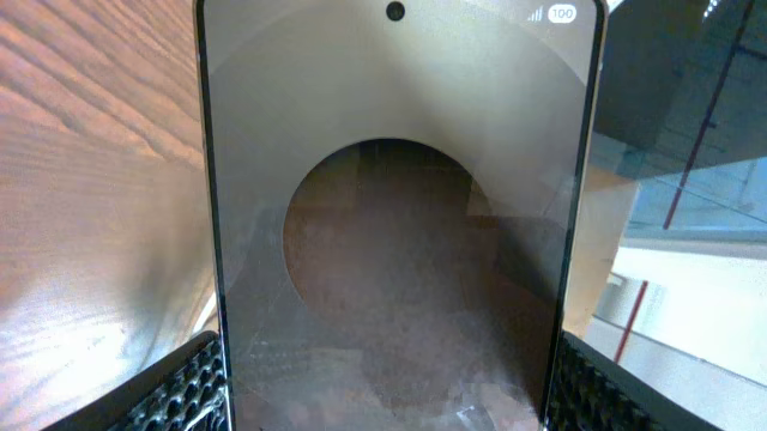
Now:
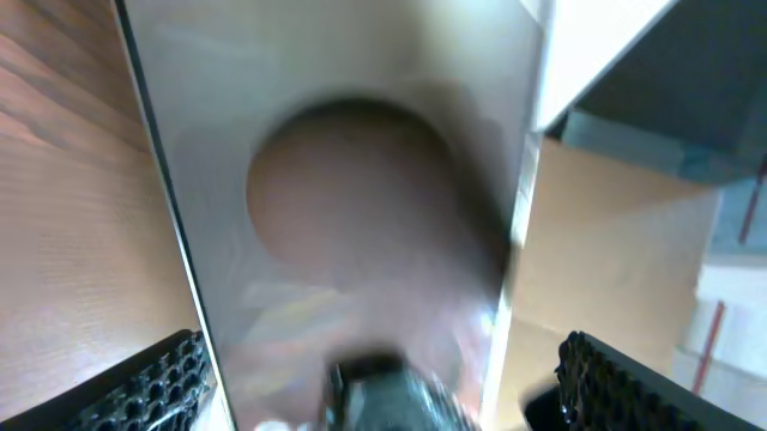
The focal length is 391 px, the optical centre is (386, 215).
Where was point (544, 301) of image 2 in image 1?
hidden
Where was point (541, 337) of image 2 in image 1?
hidden
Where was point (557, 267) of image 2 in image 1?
hidden
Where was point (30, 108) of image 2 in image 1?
[64, 103]
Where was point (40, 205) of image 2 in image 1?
[65, 179]
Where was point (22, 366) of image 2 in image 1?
[43, 310]
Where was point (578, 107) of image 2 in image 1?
hidden
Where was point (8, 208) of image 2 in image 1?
[44, 182]
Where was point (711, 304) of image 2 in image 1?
[637, 283]
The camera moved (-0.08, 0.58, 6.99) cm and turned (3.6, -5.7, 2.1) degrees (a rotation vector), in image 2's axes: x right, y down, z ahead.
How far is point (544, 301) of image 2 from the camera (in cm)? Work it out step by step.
In image 1: hidden, so can't triangulate
Depth by eye ≈ 87.0 cm
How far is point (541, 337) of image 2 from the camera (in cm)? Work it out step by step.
In image 1: hidden, so can't triangulate
Depth by eye ≈ 86.1 cm
